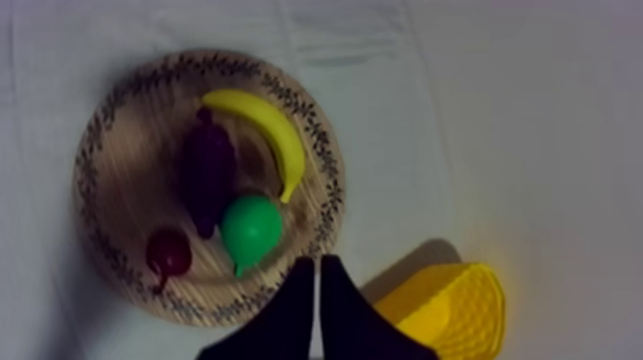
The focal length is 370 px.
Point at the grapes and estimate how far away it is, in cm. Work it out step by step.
Position in the image: (209, 172)
Endpoints: (202, 236), (211, 121)
Size in the image = √((211 − 202)² + (236 − 121)²) = 115 px
Physical size ≈ 11.1 cm
Depth = focal length × physical size ÷ size in the image = 370 × 11.1 ÷ 115 = 35.7 cm
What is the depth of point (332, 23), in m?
0.458
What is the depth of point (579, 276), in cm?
41.2
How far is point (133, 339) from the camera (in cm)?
33.1
